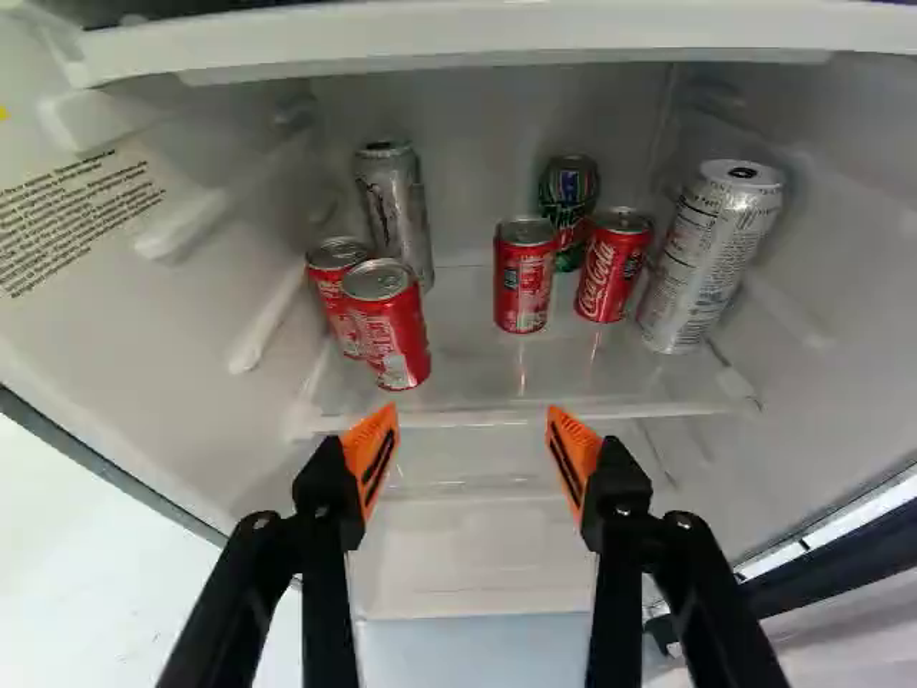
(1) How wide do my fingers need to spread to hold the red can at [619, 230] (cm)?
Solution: 4.9cm
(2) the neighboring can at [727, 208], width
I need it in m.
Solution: 0.063m
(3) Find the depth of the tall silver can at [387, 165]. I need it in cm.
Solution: 30.8cm
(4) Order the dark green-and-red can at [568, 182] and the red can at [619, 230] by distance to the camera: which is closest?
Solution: the red can
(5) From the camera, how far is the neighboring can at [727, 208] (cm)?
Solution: 23.1cm
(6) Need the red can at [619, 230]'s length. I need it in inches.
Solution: 4.3in
